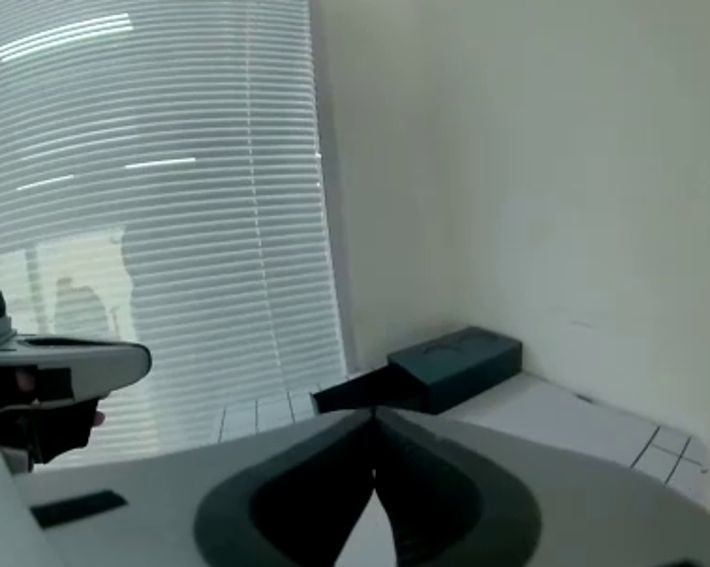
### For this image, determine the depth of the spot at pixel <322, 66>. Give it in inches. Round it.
22 inches

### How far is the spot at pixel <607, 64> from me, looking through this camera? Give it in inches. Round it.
10 inches

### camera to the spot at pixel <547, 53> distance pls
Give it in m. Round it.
0.33 meters

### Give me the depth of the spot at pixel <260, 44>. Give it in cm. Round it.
54 centimeters

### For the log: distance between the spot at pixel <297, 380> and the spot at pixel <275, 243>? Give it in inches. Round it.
13 inches

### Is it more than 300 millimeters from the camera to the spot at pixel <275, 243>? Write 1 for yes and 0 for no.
1

